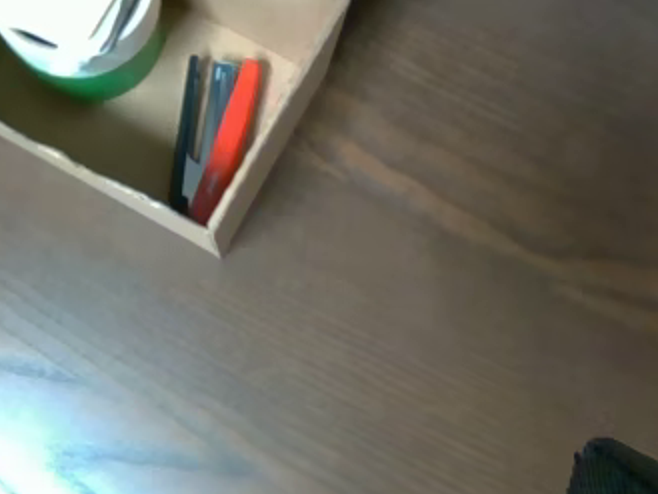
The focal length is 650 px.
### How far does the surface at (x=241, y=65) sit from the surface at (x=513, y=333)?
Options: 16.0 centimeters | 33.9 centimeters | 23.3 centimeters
23.3 centimeters

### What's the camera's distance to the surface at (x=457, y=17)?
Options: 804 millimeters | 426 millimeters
426 millimeters

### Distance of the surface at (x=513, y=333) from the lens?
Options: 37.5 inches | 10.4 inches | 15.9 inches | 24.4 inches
15.9 inches

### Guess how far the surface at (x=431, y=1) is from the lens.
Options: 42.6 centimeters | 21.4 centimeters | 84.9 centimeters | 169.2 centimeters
42.6 centimeters

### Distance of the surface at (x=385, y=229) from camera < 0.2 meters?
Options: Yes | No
No

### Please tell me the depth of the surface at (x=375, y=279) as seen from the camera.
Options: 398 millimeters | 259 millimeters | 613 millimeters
398 millimeters

